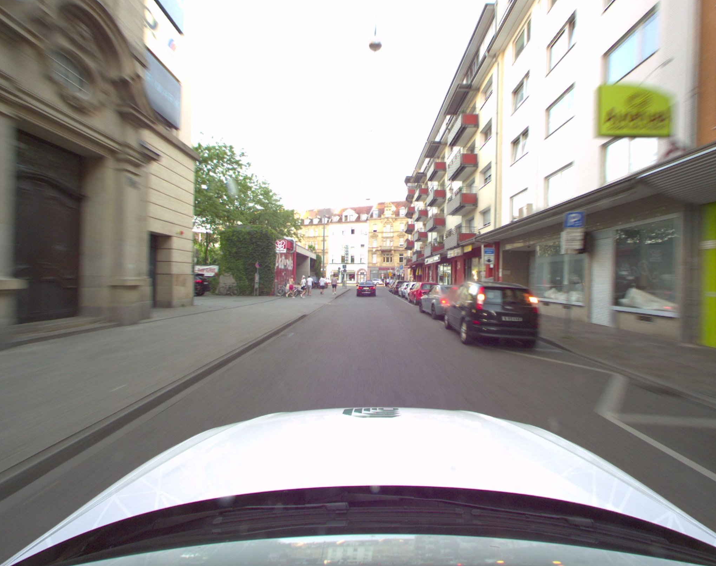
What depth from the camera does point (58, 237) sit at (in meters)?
8.31

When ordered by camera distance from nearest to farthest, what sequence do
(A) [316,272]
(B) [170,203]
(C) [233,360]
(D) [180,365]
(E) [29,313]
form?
1. (D) [180,365]
2. (C) [233,360]
3. (E) [29,313]
4. (B) [170,203]
5. (A) [316,272]

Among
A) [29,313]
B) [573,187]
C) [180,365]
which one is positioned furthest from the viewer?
[573,187]

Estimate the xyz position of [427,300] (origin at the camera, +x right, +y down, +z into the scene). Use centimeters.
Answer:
(310, 76, 1494)

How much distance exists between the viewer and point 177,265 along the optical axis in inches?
605

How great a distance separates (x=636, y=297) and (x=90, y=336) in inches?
564

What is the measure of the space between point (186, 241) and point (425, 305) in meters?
11.5

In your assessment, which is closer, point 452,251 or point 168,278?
point 168,278

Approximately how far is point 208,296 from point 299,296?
6602 millimetres

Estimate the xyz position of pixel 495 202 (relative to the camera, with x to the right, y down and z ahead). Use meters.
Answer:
(8.36, -4.80, 20.39)

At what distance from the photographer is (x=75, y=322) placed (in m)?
8.12

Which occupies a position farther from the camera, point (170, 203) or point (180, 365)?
point (170, 203)

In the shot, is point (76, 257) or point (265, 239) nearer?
point (76, 257)

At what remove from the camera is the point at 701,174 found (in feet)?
22.1

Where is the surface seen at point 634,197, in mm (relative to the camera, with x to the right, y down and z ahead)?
(7995, -2450, 9592)

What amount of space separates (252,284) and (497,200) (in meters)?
18.8

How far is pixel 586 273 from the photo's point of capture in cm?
1207

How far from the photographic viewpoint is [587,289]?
12.0 m

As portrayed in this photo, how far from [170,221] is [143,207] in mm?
4302

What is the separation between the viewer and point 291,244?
34329 millimetres

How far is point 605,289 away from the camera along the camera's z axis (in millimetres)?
11118

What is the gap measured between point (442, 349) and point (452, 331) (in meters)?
3.09

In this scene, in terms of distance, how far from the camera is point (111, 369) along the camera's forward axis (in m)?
5.37
